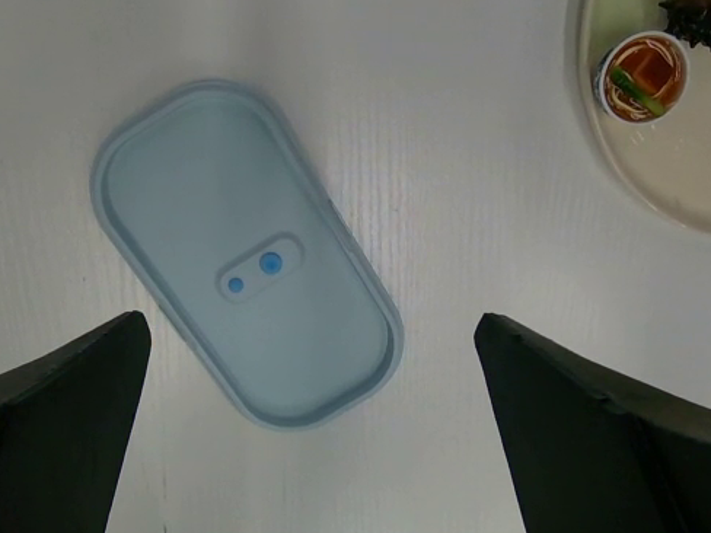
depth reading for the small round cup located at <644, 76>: 27 cm
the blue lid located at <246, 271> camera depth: 29 cm
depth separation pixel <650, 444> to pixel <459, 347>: 24 cm
